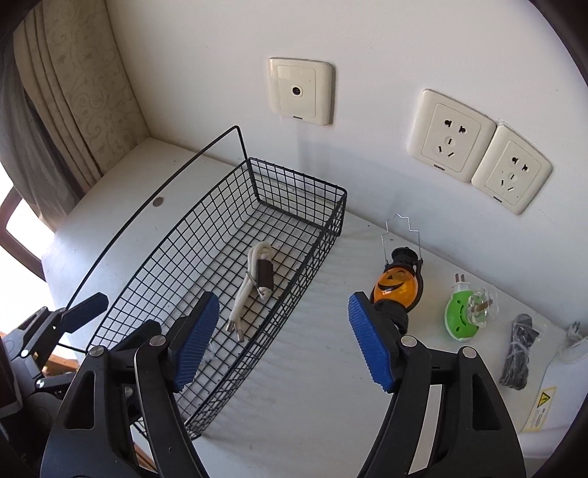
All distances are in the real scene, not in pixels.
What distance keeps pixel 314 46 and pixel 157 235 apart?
36.6 centimetres

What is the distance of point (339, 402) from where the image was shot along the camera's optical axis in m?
0.206

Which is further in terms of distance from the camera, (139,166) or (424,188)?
(139,166)

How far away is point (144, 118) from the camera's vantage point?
0.491 m

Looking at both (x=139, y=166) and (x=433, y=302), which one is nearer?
(x=433, y=302)

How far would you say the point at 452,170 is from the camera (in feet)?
0.622

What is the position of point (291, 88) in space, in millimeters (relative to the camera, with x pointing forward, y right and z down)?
(231, 9, -180)

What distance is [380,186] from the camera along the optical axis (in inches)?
11.08

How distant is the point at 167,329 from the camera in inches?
10.42

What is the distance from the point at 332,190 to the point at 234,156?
0.673 ft

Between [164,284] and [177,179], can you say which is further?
[177,179]

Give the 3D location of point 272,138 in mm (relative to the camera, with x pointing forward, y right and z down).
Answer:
(327, -19, -154)

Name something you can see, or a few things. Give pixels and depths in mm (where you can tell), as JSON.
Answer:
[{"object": "black wire basket", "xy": [330, 228]}, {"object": "white bundled cable", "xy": [244, 290]}, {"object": "TV socket", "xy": [300, 90], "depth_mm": 227}, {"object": "orange pumpkin lantern", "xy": [398, 283], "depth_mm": 225}, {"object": "dark bundled cable", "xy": [518, 353]}]

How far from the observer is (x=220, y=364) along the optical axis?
9.41 inches

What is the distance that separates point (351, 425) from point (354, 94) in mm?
371

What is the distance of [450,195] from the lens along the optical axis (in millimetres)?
220

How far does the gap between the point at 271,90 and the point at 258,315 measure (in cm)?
28.8

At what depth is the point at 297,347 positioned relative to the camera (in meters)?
0.248
